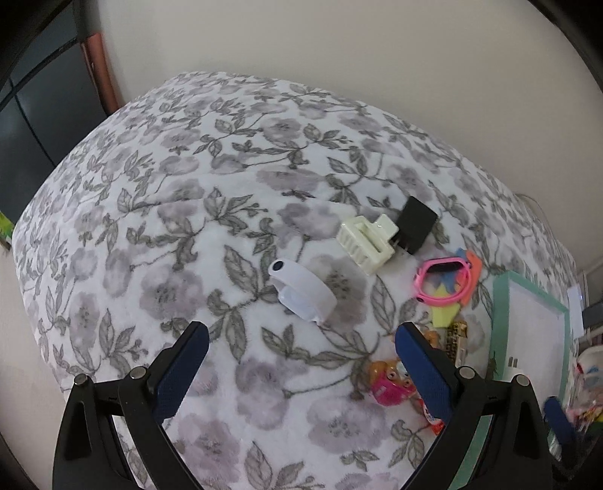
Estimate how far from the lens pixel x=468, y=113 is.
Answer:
11.4 in
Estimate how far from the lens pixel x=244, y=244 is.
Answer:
8.9 in
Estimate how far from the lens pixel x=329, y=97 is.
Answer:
15.0 in
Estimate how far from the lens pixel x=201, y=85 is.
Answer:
16.0 in
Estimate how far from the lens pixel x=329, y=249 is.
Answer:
9.1 in
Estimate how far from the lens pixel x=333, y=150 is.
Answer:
11.8 in
